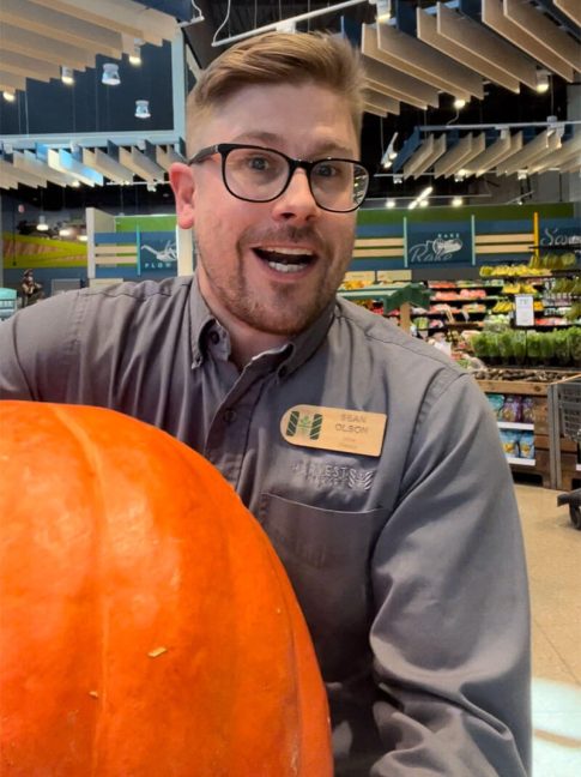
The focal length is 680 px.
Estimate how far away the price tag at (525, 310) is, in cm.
754.3
